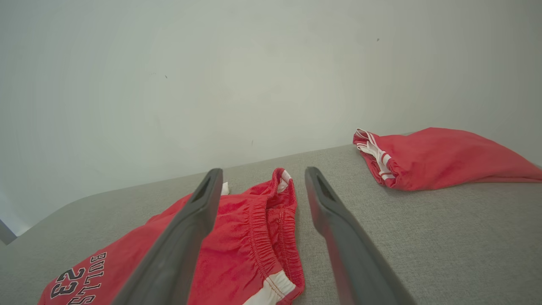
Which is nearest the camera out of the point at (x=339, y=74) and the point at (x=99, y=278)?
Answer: The point at (x=99, y=278).
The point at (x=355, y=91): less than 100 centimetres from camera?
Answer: Yes.
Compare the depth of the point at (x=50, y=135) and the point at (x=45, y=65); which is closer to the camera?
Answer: The point at (x=45, y=65).
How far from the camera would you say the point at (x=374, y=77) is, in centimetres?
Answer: Around 53.9 centimetres.
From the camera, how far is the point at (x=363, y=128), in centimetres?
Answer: Around 59.6 centimetres.
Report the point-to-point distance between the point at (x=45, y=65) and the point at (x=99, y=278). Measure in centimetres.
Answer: Around 76.1 centimetres.
